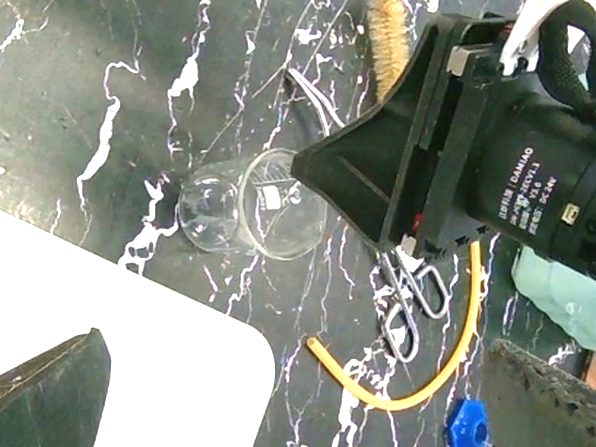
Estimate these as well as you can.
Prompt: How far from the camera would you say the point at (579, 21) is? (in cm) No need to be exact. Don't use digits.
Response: Twenty-two centimetres.

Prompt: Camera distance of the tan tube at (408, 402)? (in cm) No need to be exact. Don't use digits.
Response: Forty-nine centimetres.

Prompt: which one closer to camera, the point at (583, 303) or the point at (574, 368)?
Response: The point at (583, 303).

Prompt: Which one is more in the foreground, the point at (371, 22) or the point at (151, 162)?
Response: The point at (151, 162).

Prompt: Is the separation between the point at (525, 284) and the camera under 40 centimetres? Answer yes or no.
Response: No.

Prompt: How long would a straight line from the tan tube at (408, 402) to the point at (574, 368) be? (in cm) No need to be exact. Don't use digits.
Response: Twenty-eight centimetres.

